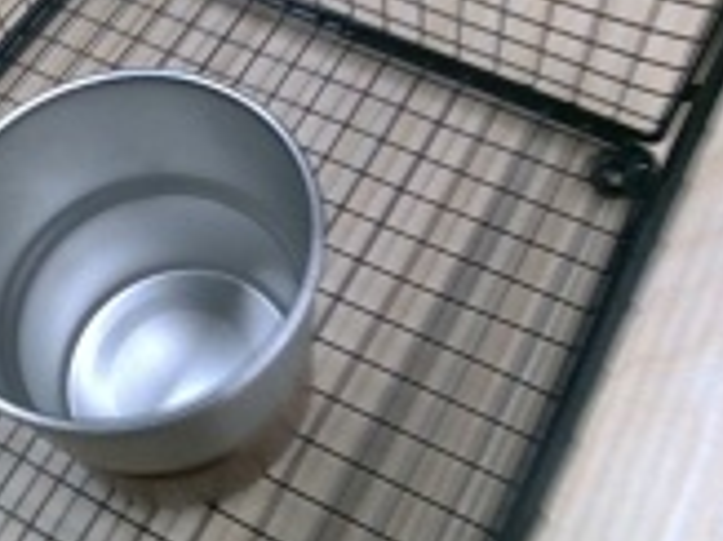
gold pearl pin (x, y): Not in view.
